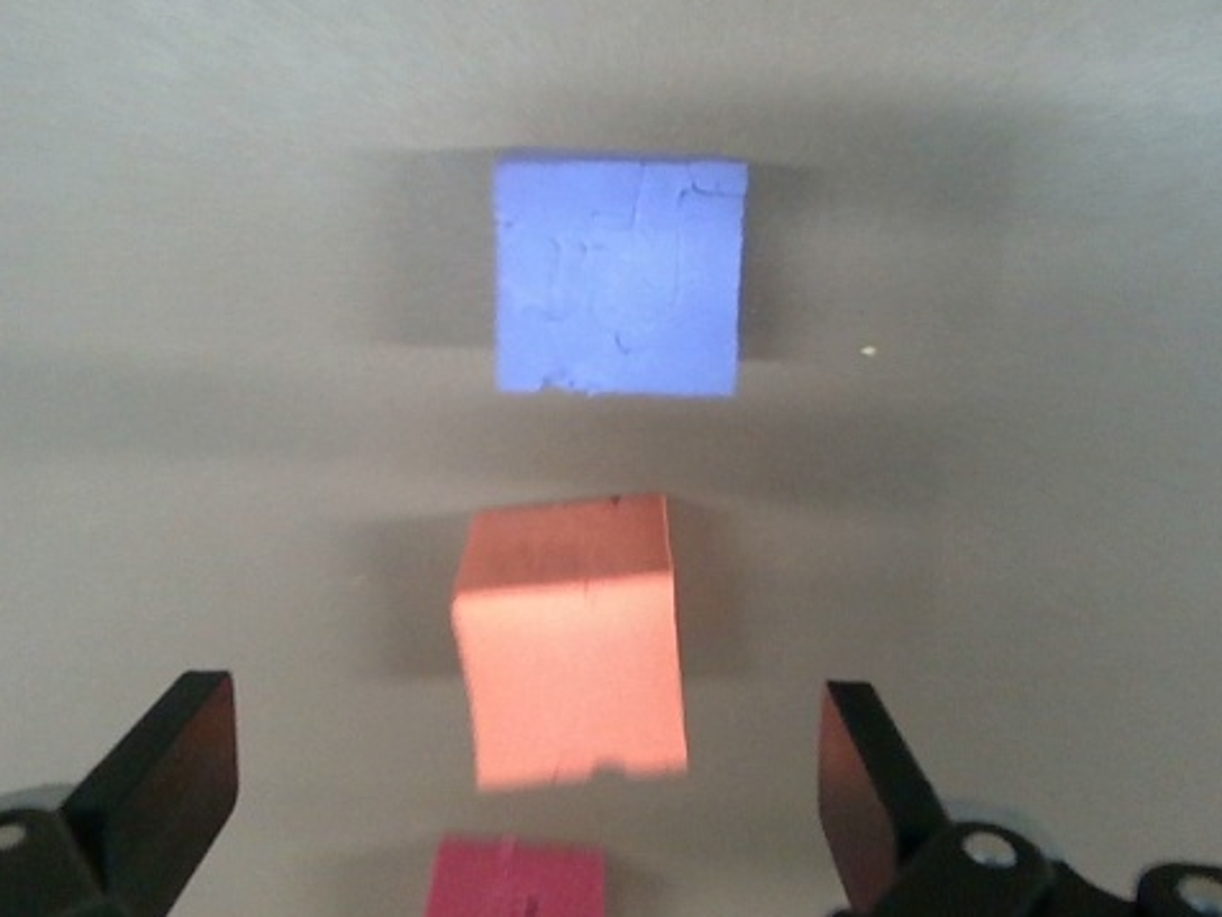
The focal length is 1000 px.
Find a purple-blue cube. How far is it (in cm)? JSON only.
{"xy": [618, 280], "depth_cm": 24.8}
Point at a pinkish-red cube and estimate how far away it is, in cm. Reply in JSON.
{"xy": [516, 905], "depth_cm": 33.4}
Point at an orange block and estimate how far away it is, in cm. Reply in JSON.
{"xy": [572, 641], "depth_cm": 27.4}
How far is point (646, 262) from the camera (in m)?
0.247
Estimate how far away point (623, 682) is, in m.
0.277
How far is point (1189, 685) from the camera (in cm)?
34.3
